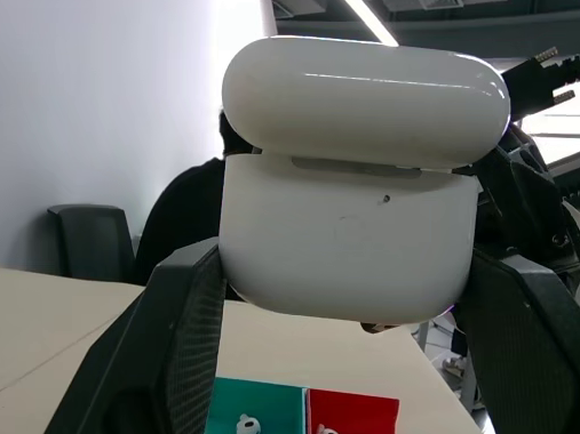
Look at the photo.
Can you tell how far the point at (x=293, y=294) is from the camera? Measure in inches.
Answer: 3.5 in
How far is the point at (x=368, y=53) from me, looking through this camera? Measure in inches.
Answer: 3.0 in
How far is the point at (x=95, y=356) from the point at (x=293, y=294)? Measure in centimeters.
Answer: 3.7 cm
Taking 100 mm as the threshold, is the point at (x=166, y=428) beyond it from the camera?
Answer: No
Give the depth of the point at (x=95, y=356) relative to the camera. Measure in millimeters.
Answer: 65 mm
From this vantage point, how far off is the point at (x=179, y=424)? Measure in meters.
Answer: 0.066 m
